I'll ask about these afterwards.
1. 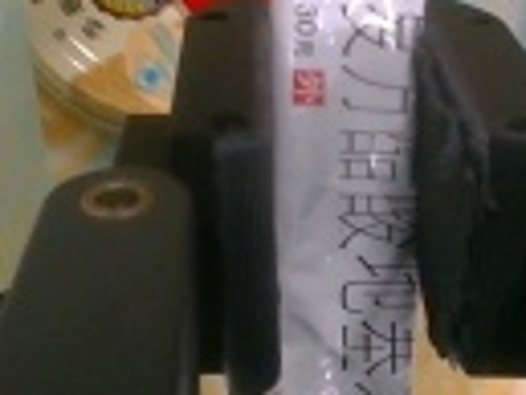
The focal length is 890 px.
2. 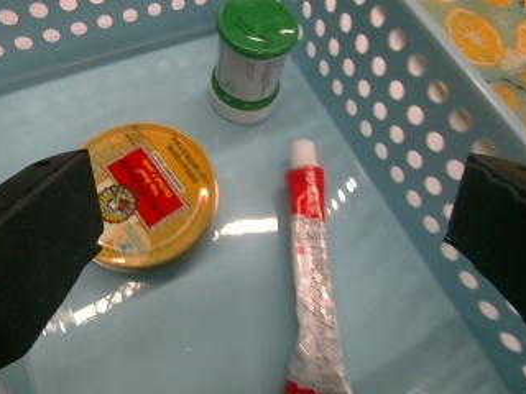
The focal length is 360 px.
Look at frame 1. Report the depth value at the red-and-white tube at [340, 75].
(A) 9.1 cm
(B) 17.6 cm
A
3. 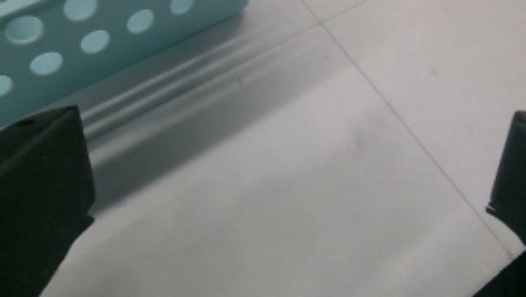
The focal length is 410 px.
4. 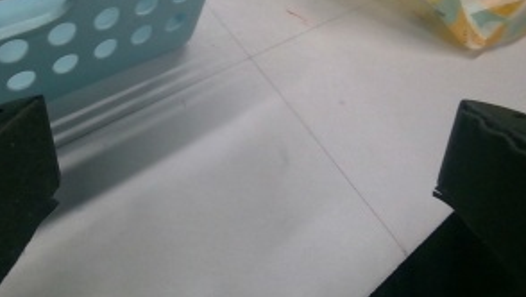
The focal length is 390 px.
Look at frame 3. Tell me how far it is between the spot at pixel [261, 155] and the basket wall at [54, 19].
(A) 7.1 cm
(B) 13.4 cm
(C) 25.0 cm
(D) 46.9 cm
A
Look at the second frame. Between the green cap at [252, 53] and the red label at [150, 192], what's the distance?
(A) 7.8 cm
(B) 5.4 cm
A
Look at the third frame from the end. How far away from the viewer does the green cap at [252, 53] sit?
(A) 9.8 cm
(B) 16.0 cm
B
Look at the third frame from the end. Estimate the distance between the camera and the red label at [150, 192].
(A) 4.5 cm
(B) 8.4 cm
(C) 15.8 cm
C
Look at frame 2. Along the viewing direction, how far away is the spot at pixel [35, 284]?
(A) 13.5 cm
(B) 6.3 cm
B
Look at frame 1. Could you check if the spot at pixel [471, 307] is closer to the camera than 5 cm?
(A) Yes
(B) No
B
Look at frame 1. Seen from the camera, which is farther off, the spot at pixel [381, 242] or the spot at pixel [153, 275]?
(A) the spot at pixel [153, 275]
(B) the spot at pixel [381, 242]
B
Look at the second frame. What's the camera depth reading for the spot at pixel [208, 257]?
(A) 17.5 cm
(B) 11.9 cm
A
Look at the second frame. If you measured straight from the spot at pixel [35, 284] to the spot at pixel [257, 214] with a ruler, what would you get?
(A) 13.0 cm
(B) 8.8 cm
A
